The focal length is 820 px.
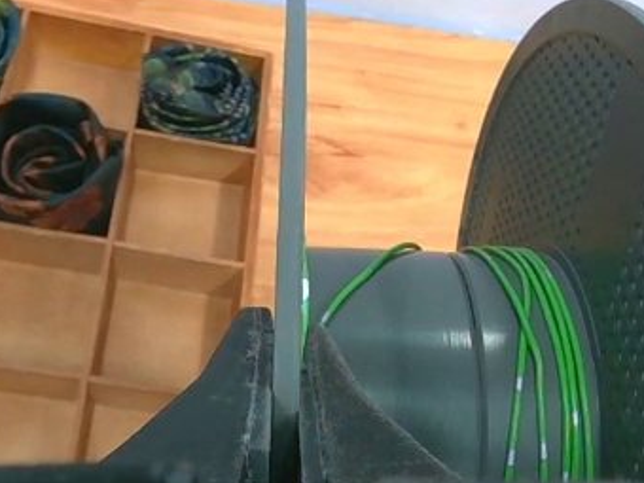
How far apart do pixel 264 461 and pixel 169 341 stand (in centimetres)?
44.1

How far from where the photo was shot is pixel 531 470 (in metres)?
0.161

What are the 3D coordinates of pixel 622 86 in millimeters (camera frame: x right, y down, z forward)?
(59, -31, 163)

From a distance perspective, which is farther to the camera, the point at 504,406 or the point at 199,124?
the point at 199,124

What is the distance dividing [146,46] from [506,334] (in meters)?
0.451

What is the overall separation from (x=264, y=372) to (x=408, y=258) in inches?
2.98

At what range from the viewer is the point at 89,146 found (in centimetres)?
49.9

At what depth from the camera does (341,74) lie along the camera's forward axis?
65.7 cm

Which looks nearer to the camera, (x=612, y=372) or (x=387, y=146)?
(x=612, y=372)

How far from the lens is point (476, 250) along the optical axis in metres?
0.190

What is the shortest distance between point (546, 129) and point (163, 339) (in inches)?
14.35

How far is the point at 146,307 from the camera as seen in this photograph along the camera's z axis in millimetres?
522

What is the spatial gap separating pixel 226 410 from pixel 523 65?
5.76 inches

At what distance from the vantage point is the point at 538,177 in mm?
199

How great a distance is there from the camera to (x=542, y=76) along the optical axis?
7.88 inches

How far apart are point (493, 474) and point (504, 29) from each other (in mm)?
613

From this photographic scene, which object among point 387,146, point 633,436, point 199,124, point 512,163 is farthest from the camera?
point 387,146

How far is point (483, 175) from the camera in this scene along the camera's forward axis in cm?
23.5

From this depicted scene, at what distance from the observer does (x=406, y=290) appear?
0.174 metres

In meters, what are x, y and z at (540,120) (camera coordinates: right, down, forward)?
(0.053, -0.029, 0.200)

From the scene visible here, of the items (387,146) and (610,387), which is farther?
(387,146)

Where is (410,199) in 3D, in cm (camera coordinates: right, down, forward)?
(6.5, -3.1, 61.8)

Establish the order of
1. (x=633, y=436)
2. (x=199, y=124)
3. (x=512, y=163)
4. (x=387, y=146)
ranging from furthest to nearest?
1. (x=387, y=146)
2. (x=199, y=124)
3. (x=512, y=163)
4. (x=633, y=436)
